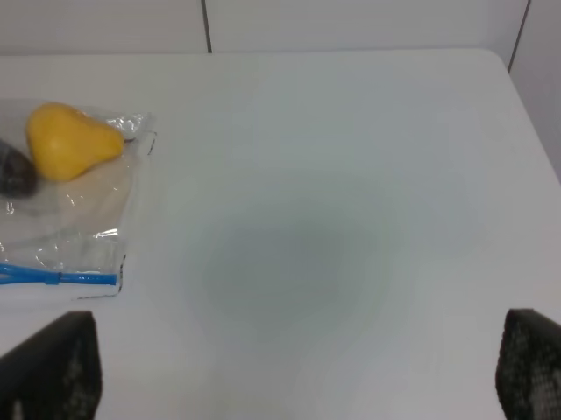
**I need to know if the eggplant located at column 17, row 171 is closer than 1000 mm to the camera.**
Yep.

**How far off is pixel column 379, row 94 from whoever took this picture (millimetres)?**
About 620 mm.

**Judging from the image, how far is the eggplant located at column 17, row 171 from pixel column 46, row 200 (millimetres)?**
About 38 mm apart.

**please estimate depth for pixel column 418, row 180
Answer in millimetres.**
I'd say 526 mm.

**Pixel column 432, row 21 or pixel column 46, row 200: which one is farther away from the camera?**
I'd go with pixel column 432, row 21.

**I need to know which of pixel column 442, row 136 and pixel column 496, row 277 is farther from the camera.**
pixel column 442, row 136

**does pixel column 136, row 172 sit further than 1000 mm away from the lens**
Nope.

